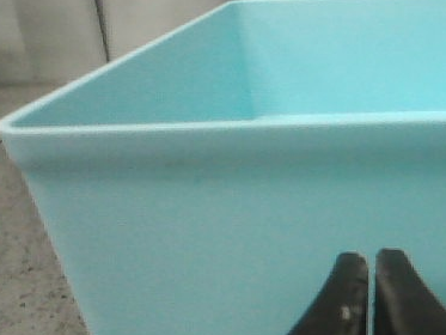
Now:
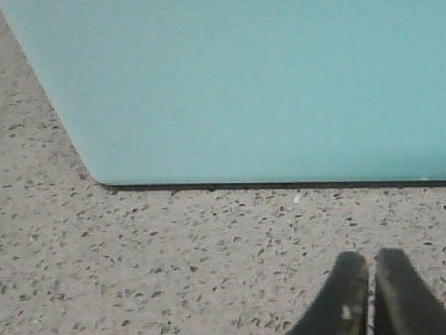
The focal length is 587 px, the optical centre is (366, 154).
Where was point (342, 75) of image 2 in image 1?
hidden
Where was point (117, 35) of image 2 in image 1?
[139, 229]
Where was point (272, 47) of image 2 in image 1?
[276, 239]
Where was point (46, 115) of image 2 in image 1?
[54, 282]
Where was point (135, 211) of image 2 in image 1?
out of view
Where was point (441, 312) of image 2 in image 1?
on the gripper
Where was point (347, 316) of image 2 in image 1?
on the gripper
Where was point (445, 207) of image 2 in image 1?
out of view
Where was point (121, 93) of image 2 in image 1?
[135, 278]
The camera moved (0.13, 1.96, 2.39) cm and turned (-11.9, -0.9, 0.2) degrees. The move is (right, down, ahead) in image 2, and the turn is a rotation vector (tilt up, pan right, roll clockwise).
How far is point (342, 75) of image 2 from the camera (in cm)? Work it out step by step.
In image 1: hidden, so can't triangulate
Estimated depth ~ 18.5 cm
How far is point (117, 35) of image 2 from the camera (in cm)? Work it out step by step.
In image 1: (139, 229)
Lens distortion: small
With the camera's turn undone = (139, 229) rotated by (11.9, 0.9, -0.2) degrees = (151, 107)
Parallax in y = 107 - 35 = 72 px
Pixels from centre = 107 - 154 = -47 px
Depth = (focal length * move down - pixels from centre * move ahead) / parallax = (587 * 1.96 - (-47) * 2.39) / 72 = (1150.52 - (-112.33)) / 72 = 1262.85 / 72 = 17.5 cm
